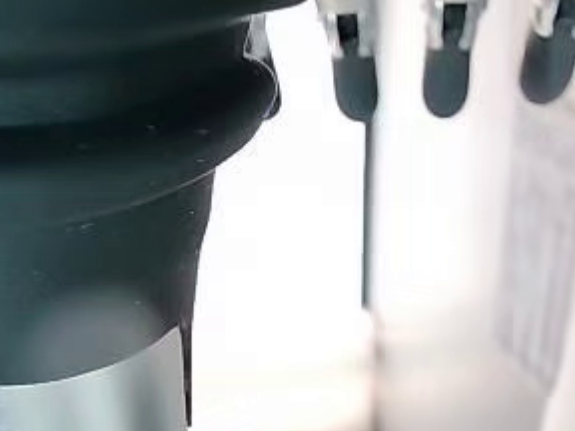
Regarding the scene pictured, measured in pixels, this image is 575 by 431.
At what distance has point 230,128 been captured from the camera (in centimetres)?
6.3

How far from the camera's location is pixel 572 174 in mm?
1089

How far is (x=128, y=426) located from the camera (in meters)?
0.07

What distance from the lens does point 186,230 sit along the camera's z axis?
6.6 centimetres

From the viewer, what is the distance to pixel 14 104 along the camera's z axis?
0.176ft

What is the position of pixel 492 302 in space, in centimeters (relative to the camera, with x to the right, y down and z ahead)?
(47.0, 19.9, 139.1)

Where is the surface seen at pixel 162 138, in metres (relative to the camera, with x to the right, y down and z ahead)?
(-0.011, -0.007, 0.057)

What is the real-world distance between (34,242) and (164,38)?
0.068 ft

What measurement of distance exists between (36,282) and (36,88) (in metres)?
0.02

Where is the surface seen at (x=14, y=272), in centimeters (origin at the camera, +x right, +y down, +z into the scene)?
(-2.4, 0.5, 5.9)

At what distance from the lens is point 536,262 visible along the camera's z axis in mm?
1211

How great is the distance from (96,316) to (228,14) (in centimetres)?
3.1

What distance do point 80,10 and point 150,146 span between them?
0.01m

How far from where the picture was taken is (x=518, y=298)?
4.200ft

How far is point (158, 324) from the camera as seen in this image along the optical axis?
69 millimetres

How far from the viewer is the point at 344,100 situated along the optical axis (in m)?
0.17
